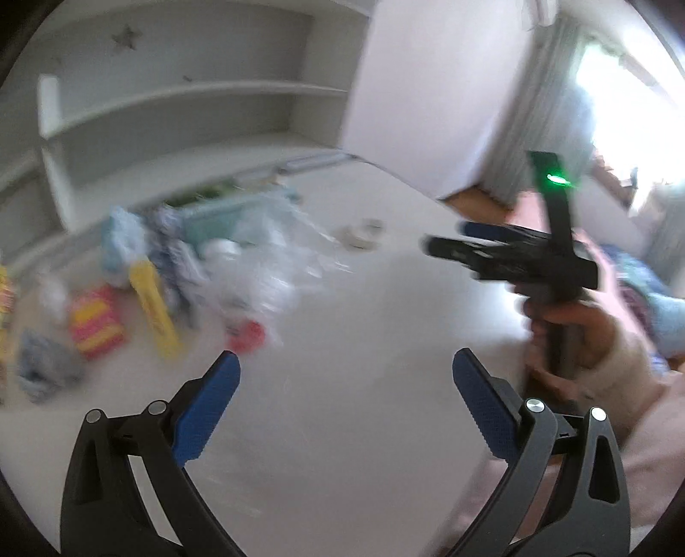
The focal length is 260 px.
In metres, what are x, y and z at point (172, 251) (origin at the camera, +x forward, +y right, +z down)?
(0.160, -0.121, -0.020)

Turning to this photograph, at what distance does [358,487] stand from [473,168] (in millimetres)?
2504

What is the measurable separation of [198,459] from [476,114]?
1.95 metres

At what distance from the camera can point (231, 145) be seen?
402 millimetres

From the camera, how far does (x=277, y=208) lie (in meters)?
0.24

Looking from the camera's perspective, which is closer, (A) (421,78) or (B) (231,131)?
(B) (231,131)

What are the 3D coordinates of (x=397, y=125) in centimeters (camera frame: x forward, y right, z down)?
(83.9, 20.2, -56.5)

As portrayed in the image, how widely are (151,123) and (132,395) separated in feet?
1.33

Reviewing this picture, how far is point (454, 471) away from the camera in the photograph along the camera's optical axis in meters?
0.13

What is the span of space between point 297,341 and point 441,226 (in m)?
0.27

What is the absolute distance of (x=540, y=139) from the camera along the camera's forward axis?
73.12 inches

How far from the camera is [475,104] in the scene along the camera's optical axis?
3.920 ft

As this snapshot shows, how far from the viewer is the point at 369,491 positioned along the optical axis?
11.3 centimetres

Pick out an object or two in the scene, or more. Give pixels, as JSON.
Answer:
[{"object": "yellow strip", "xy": [156, 309]}, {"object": "grey crumpled cloth", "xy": [43, 369]}]

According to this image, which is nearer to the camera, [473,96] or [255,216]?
[255,216]

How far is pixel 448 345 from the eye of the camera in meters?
0.20

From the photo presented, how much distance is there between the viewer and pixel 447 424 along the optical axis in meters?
0.15

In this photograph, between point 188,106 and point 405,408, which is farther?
point 188,106
